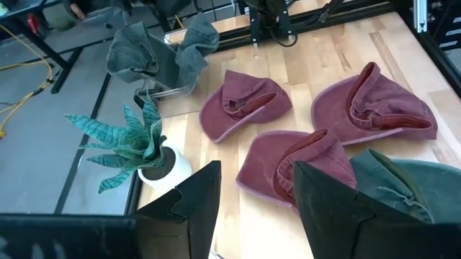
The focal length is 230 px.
Q1. Would swinging the camera right bring the plant closer to the middle of the image?
[1] no
[2] yes
A1. 1

Q2. Which of the plant or the green hat sits with a smaller gap to the image's upper border?
[1] the plant
[2] the green hat
A2. 1

Q3. Suppose the arm on whichever side of the frame is closer handles the plant. Is that the right-side arm?
[1] no
[2] yes
A3. 1

